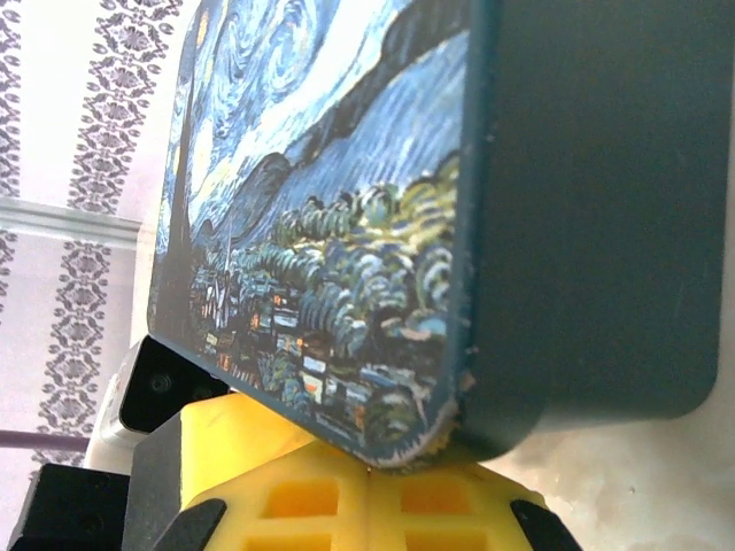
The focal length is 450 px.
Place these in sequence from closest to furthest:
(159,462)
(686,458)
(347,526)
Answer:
1. (347,526)
2. (686,458)
3. (159,462)

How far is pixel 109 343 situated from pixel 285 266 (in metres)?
0.774

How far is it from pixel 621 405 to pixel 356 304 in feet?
0.143

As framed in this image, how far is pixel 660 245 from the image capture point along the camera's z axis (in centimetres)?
6.9

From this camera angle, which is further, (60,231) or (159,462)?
(60,231)

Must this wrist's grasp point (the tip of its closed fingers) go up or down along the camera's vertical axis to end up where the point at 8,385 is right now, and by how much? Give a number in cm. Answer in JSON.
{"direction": "down", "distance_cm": 11.4}

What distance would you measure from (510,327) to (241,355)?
0.061 m

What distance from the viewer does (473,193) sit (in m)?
0.046

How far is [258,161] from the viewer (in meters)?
0.095

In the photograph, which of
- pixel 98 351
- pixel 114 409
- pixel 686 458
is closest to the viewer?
pixel 686 458

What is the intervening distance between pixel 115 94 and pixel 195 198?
0.533 m

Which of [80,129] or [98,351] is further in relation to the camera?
[98,351]

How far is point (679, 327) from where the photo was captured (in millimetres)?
73

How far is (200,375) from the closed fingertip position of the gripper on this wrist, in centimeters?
12.4

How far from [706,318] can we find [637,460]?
38 millimetres

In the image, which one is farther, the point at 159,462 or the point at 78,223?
the point at 78,223

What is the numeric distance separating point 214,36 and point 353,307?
0.121 m

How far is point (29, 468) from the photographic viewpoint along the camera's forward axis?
615 mm

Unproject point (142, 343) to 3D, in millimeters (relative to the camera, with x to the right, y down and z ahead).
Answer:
(-91, 26, 182)

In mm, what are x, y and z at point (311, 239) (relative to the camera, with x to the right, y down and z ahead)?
(-9, -7, 72)

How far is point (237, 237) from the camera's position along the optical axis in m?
0.101

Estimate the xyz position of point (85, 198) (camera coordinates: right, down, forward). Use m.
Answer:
(-0.459, -0.134, 0.727)

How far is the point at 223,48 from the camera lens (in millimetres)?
128

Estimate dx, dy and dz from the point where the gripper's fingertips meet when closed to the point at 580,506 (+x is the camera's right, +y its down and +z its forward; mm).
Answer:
(49, 18, 12)

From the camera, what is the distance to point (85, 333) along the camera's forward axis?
0.717m

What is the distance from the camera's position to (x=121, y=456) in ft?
0.556

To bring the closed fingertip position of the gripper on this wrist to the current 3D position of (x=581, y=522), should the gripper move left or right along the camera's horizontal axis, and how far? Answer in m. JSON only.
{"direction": "right", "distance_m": 0.050}
